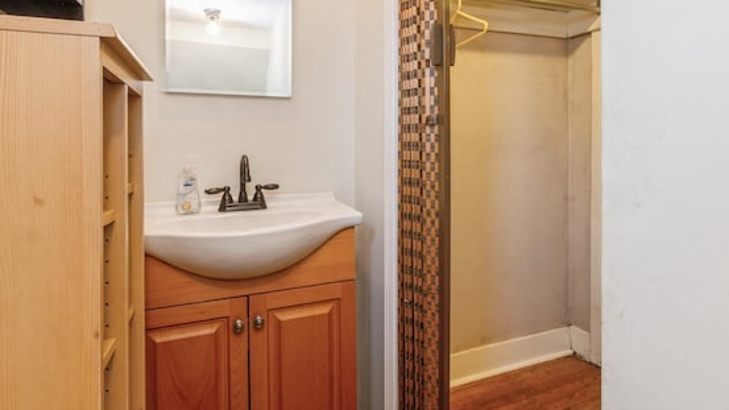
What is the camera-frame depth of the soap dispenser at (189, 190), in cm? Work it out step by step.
Edge pixels: (188, 166), (188, 214)
Physical span across the view ~ 17.0 cm
Apparent span = 214 - 166 = 48 px
Focal length ~ 410 px
Distance from the camera = focal length * physical span / apparent span = 410 * 17.0 / 48 = 145.2 cm
